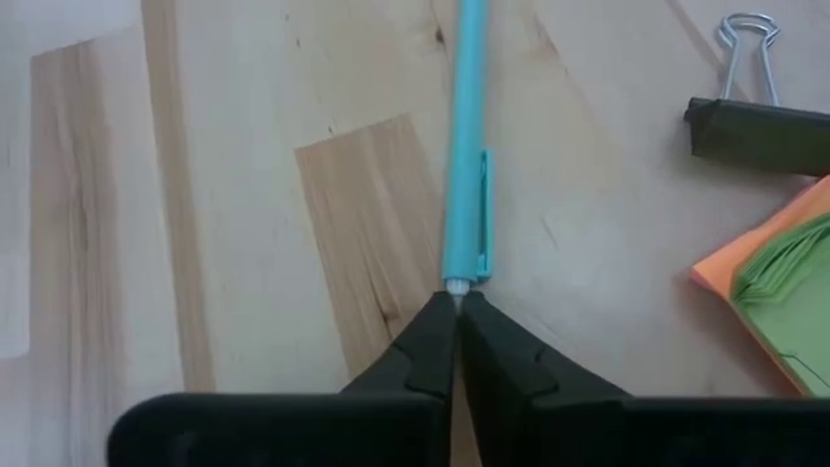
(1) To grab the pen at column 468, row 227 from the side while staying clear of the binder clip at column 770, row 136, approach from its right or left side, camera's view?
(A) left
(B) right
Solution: (A) left
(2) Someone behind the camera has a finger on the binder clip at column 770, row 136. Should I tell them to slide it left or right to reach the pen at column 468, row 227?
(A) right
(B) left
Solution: (B) left
